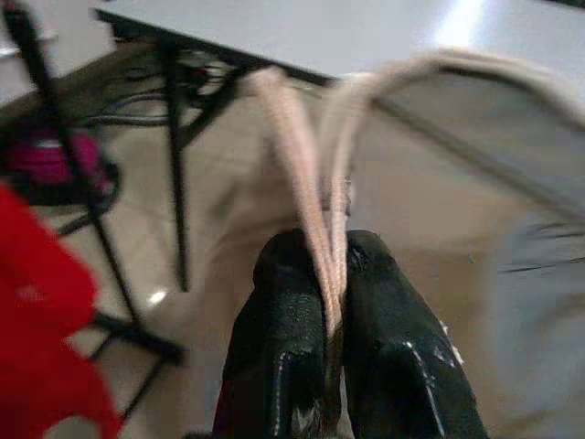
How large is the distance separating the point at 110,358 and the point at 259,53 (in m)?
0.736

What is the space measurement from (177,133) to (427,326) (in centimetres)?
64.5

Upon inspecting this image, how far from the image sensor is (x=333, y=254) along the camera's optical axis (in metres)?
0.071

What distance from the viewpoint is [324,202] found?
80 mm

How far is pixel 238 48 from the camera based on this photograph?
450 mm

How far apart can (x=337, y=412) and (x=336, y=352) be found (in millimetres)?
12

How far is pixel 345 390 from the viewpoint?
0.072 m

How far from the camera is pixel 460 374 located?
0.060 m

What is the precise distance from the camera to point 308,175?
76 mm

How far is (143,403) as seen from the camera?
0.782m

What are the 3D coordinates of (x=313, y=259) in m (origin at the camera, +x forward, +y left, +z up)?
(0.070, -0.004, -0.008)

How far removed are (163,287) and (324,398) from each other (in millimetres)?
944

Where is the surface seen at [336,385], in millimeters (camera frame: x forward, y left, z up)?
(67, -8, -30)

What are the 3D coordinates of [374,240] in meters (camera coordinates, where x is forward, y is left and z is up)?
(0.078, -0.017, -0.005)

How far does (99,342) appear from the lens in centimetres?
84.5

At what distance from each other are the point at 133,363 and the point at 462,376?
0.900 m

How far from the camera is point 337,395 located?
67 mm
